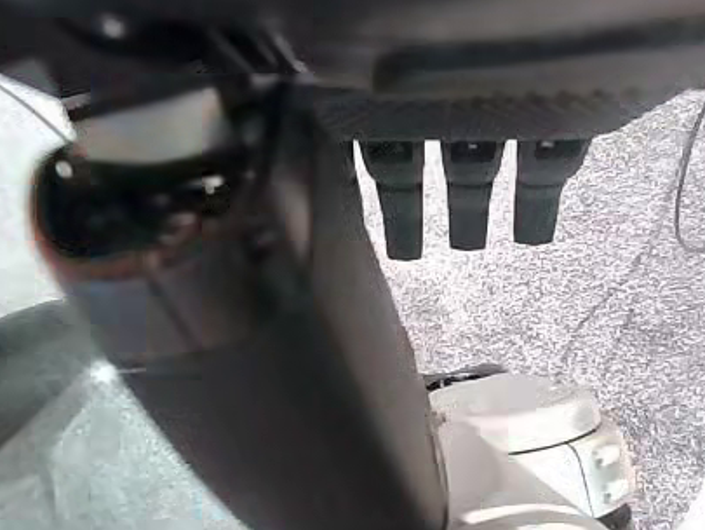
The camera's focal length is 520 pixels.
Quick one: depth of the surface at <199, 171>? No need to be exact. -> Relative to the camera, the surface at <199, 171> sits at a depth of 6 cm.
how far away is the surface at <194, 265> from the surface at <686, 356>
No need to be exact. -> The distance of the surface at <686, 356> from the surface at <194, 265> is about 67 cm.
I need the actual distance from the surface at <312, 508> to the surface at <221, 16>, not the on-screen one. No need to be exact. -> The Euclidean distance from the surface at <312, 508> to the surface at <221, 16> measures 7 cm.
How much distance lies between the surface at <350, 356> and the surface at <91, 203>, point to point? No need to be exact. -> From the surface at <350, 356> to the surface at <91, 203> it is 4 cm.
